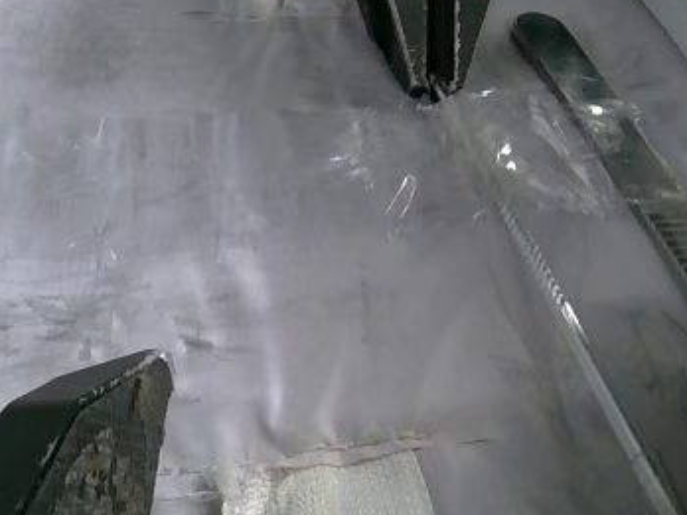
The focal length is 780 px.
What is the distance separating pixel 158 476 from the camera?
0.09 m

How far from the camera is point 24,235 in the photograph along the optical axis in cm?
12.0

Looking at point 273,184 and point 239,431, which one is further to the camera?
point 273,184

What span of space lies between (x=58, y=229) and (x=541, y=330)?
0.245 ft

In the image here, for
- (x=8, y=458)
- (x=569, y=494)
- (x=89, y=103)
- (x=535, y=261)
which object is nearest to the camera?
(x=8, y=458)

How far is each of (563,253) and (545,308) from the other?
0.040ft

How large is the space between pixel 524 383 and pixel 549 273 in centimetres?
2.1

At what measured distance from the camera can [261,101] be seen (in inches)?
5.73

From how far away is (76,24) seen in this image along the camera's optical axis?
0.542 feet

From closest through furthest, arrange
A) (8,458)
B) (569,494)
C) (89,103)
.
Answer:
(8,458) → (569,494) → (89,103)

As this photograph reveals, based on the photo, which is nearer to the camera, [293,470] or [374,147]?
[293,470]

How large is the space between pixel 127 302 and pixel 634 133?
93 millimetres

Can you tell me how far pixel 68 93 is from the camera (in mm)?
147

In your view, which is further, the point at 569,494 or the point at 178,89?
the point at 178,89

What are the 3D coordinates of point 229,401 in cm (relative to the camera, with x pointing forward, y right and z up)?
(10.0, -1.5, -1.9)

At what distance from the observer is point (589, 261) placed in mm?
117

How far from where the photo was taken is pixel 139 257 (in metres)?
0.12

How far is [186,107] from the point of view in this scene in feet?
0.47

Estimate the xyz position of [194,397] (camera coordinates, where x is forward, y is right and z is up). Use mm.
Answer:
(101, -19, -18)

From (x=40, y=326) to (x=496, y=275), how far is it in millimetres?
66

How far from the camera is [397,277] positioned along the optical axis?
11.5cm

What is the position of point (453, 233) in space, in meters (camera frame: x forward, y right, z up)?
(0.121, 0.017, 0.004)
